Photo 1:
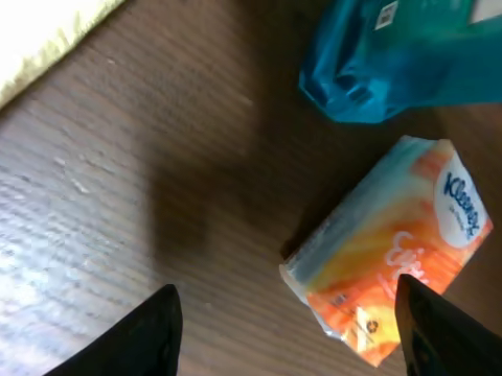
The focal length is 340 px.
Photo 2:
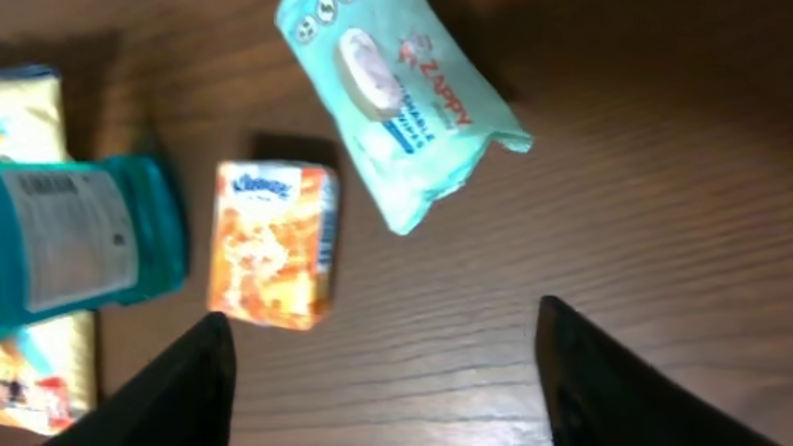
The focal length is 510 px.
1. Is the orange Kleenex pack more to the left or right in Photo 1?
right
